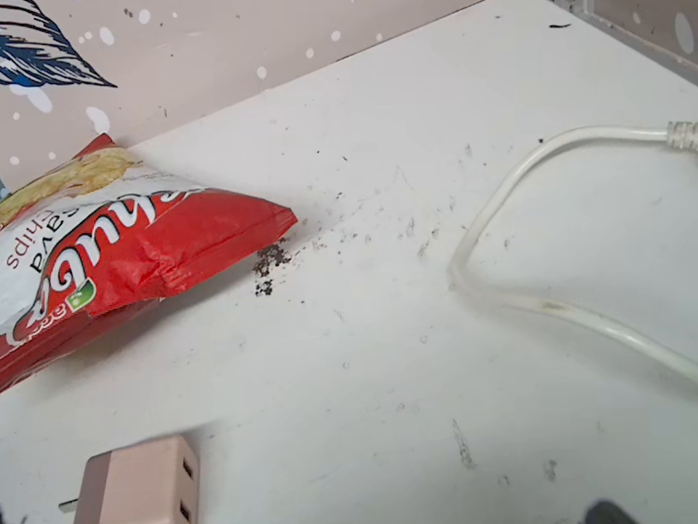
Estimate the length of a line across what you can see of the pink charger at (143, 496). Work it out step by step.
Actual size: about 5.1 cm
Edges: (79, 495), (198, 497)
Size in pixels = sqrt((198 - 79)^2 + (497 - 495)^2) = 119 px
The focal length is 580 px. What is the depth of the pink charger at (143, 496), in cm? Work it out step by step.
Depth = focal length * actual size / size in pixels = 580 * 5.1 / 119 = 24.9 cm
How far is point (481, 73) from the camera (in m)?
0.44
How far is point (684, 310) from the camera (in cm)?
25.1
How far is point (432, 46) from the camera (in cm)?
49.8
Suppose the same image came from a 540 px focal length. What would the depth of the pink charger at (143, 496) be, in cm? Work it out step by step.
Depth = focal length * actual size / size in pixels = 540 * 5.1 / 119 = 23.1 cm
